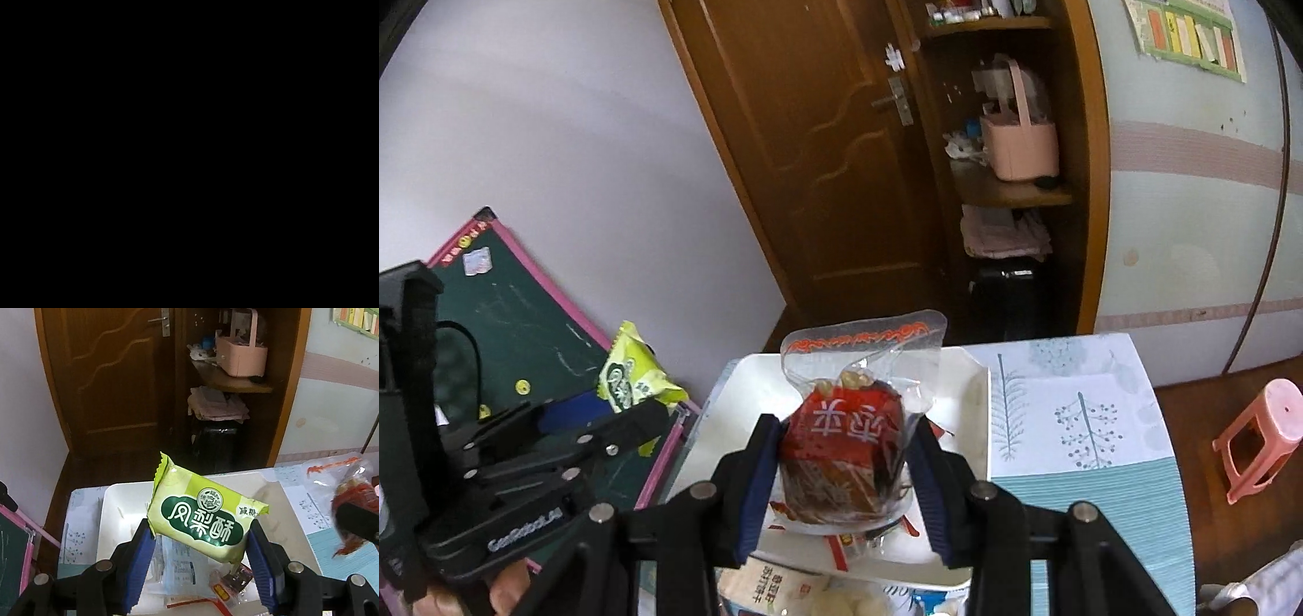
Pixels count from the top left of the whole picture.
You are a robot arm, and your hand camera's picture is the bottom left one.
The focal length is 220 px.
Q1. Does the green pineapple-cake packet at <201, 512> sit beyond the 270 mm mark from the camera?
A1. No

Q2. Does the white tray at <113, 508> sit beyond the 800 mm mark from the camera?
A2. No

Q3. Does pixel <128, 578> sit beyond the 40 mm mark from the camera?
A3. Yes

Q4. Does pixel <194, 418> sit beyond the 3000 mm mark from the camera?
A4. No

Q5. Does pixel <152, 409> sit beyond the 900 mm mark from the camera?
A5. Yes

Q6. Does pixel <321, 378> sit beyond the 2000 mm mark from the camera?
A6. No

